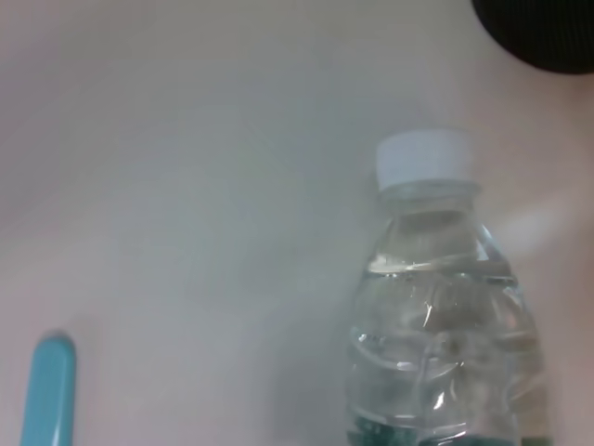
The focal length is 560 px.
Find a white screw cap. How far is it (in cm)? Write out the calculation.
Pixel: (438, 153)
Endpoints: (377, 163), (471, 152)
Size in the image = √((471 - 377)² + (163 - 152)²) = 95 px
Physical size ≈ 3.5 cm
Depth = focal length · physical size / size in the image = 560 · 3.5 / 95 = 20.6 cm
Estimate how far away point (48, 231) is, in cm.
21.4
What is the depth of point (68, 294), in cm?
21.0
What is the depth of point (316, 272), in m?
0.208
